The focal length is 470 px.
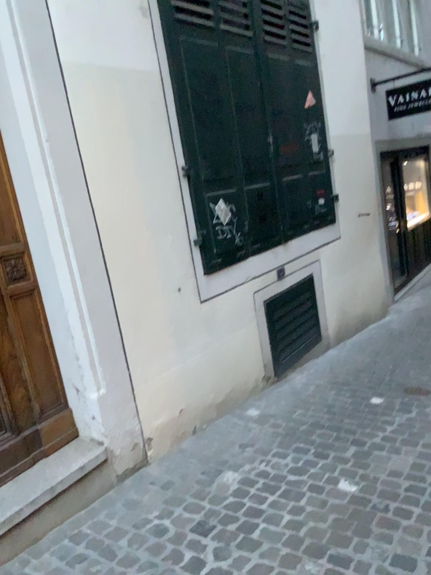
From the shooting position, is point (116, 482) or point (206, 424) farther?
point (206, 424)

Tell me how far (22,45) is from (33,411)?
1715mm

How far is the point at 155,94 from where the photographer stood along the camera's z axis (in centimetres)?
275

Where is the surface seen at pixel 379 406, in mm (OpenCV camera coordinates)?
(1103, 838, 3176)

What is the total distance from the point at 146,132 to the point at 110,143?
0.92 feet

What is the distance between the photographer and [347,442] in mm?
2717

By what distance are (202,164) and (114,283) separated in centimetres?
106

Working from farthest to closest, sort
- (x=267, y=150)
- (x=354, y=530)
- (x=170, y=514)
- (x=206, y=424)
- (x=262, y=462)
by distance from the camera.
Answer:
1. (x=267, y=150)
2. (x=206, y=424)
3. (x=262, y=462)
4. (x=170, y=514)
5. (x=354, y=530)

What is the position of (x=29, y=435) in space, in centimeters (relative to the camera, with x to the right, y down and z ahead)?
(-90, 75, 230)

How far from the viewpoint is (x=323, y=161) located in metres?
4.57

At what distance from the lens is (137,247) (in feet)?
8.52

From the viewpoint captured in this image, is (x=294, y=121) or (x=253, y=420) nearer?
(x=253, y=420)

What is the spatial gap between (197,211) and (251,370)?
1271 millimetres

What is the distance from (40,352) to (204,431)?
46.5 inches

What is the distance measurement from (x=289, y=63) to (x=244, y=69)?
80cm

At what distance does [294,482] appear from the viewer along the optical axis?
2.34m

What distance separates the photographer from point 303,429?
2.94 metres

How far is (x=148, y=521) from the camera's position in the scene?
213 centimetres

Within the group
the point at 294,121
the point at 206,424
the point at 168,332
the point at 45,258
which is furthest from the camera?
the point at 294,121

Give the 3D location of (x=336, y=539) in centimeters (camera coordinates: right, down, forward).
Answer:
(49, 104, 192)

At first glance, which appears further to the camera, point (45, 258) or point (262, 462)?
point (262, 462)

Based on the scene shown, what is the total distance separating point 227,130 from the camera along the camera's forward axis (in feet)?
10.8

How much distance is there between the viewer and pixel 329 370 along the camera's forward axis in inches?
157
